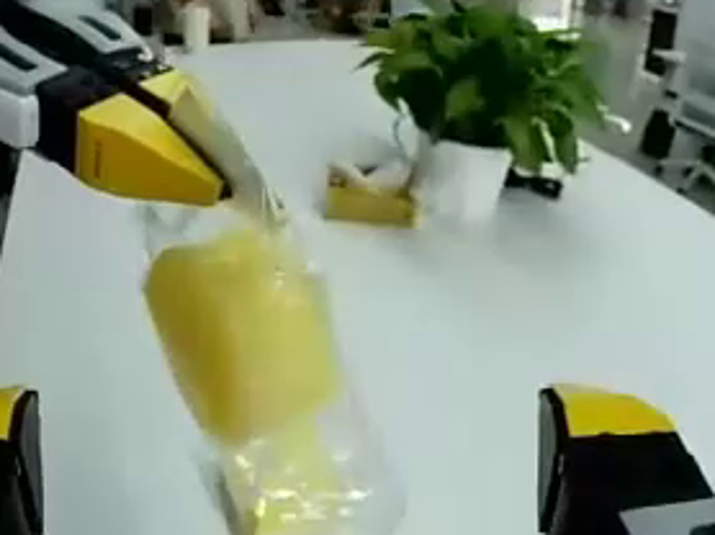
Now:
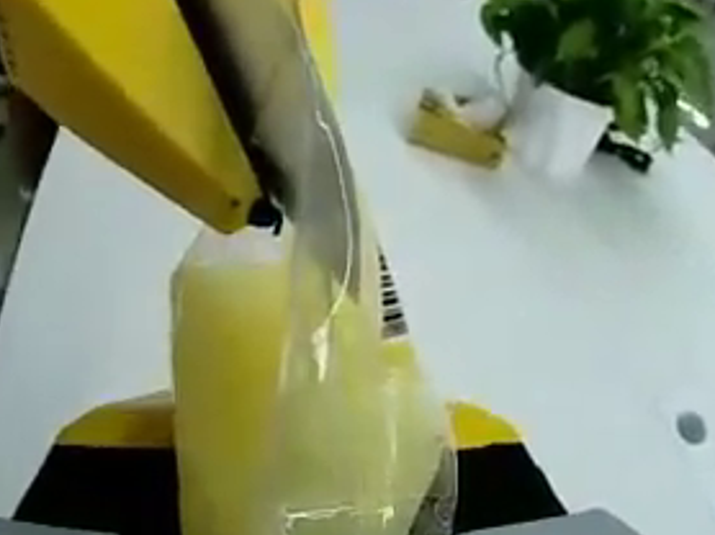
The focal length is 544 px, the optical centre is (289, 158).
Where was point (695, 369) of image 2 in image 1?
[635, 365]
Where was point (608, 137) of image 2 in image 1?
[514, 173]
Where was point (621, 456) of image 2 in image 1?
hidden
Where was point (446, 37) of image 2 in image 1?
[345, 110]
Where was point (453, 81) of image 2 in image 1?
[357, 152]
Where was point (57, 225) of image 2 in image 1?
[16, 348]
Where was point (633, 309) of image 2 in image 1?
[563, 327]
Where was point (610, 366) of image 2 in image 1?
[549, 383]
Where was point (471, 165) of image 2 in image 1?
[387, 227]
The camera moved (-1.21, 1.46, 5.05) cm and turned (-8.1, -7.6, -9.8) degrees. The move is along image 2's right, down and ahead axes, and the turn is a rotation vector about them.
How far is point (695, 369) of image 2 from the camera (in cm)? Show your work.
In image 1: (635, 365)
Lens distortion: too large to triangulate
Depth ≈ 42.3 cm
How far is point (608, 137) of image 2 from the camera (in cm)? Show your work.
In image 1: (514, 173)
Lens distortion: too large to triangulate
Depth ≈ 79.9 cm
